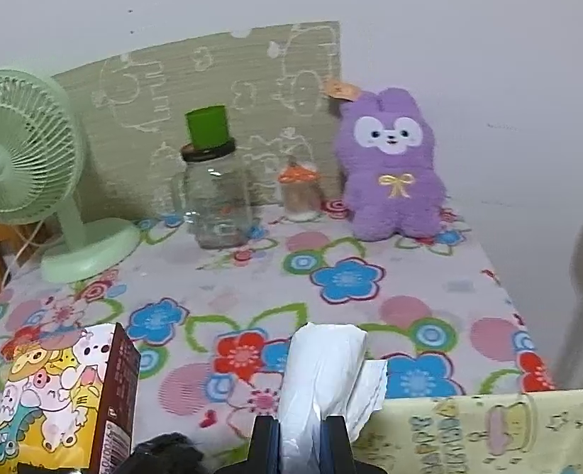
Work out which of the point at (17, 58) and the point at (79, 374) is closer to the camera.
The point at (79, 374).

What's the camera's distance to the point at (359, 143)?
0.569 m.

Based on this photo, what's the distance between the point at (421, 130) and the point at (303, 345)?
0.500 m.

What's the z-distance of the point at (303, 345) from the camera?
0.139 m.

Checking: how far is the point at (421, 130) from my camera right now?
0.571 m.

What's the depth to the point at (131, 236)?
0.643 m.

